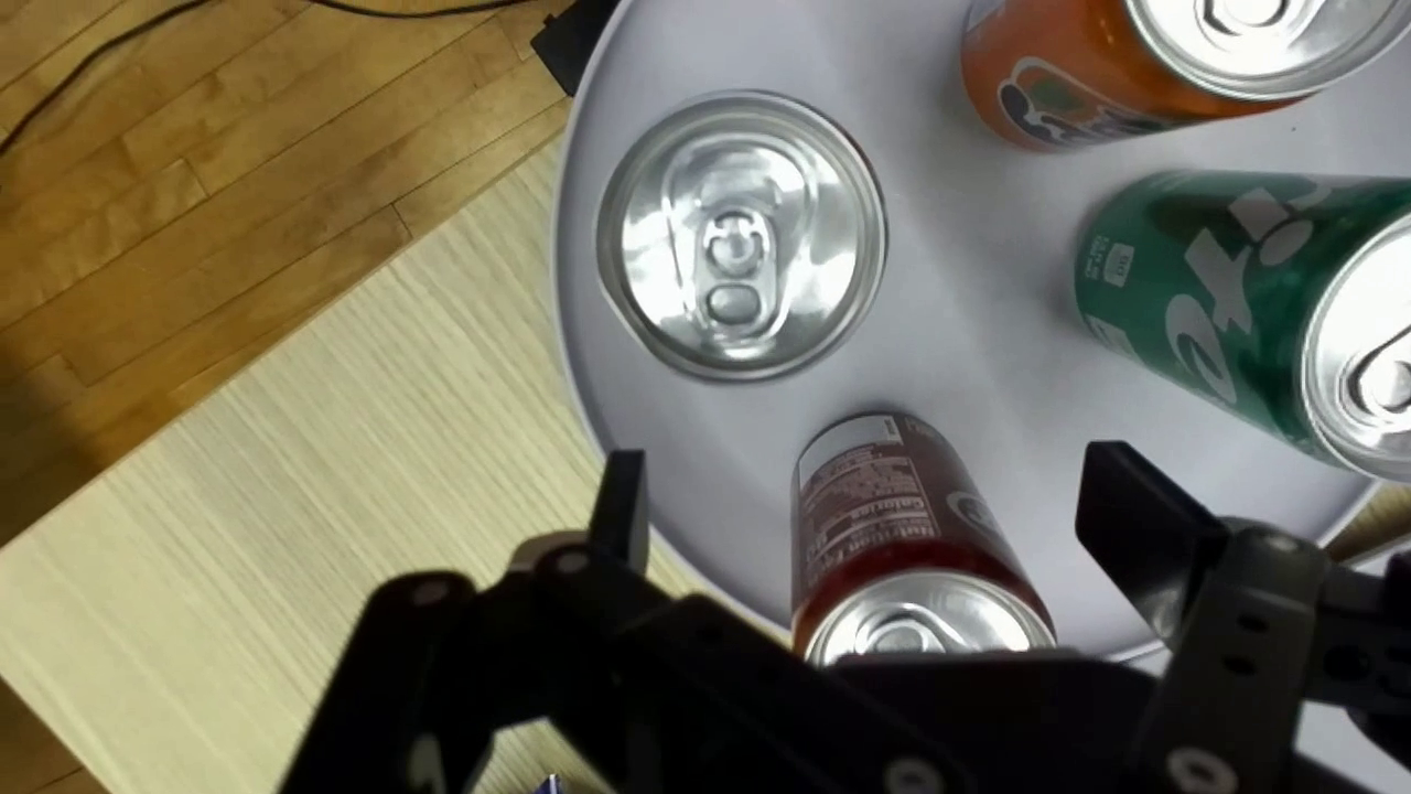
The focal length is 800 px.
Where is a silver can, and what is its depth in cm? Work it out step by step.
Location: (742, 218)
Opposite edges: (632, 329), (853, 144)
Span in pixels = √((853 - 632)² + (329 - 144)²) = 288 px
Real span ≈ 5.3 cm
Distance from the camera = focal length × real span / span in pixels = 800 × 5.3 / 288 = 14.7 cm
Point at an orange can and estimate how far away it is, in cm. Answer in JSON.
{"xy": [1089, 70], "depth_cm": 15.6}
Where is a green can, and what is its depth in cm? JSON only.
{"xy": [1241, 271], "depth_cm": 16.3}
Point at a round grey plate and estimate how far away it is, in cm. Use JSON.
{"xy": [972, 354], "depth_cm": 25.4}
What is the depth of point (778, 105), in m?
0.14
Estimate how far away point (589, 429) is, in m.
0.26
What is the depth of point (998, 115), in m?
0.21
